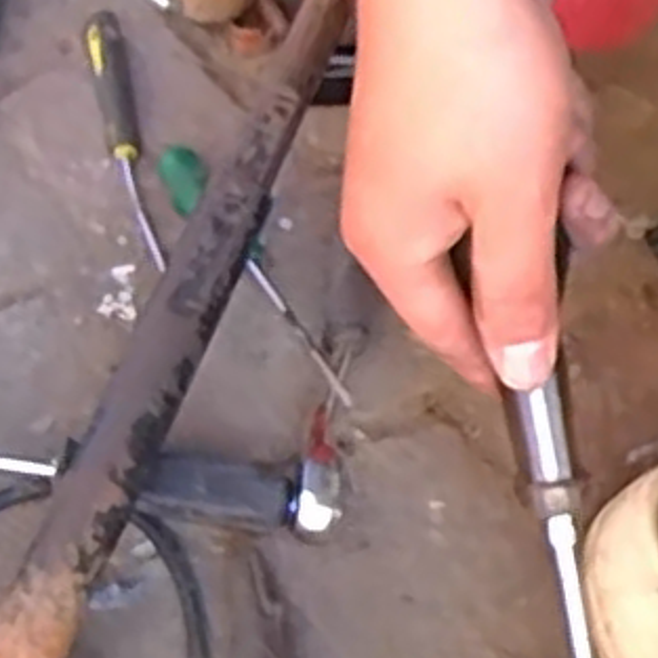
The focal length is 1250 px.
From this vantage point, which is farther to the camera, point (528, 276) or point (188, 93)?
point (188, 93)

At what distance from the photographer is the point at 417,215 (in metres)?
0.326

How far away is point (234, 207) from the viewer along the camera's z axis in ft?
1.449

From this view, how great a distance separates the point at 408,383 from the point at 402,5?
0.211 m

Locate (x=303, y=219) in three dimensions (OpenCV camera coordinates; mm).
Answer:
(-11, -46, 532)

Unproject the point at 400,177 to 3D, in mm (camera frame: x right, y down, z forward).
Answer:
(18, -38, 320)

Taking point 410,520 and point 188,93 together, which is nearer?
point 410,520

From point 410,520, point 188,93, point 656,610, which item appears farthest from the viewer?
point 188,93

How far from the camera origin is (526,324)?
0.334m

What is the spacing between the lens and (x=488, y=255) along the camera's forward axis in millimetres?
327

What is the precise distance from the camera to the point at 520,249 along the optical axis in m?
0.324

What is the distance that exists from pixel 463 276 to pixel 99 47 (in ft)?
0.914

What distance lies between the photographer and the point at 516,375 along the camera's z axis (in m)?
0.345

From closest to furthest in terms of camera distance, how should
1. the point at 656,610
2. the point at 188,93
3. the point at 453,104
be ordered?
the point at 453,104
the point at 656,610
the point at 188,93

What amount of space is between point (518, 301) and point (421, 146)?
4.9cm

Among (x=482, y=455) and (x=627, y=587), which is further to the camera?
(x=482, y=455)

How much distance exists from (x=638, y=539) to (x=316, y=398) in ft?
0.415

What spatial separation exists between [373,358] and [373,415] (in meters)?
0.023

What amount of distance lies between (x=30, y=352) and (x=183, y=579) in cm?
11.1

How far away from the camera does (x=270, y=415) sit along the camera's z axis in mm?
472

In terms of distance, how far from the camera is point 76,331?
476mm

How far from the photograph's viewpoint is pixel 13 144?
539 mm

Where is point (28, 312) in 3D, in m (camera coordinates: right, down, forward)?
(-0.118, -0.007, 0.481)
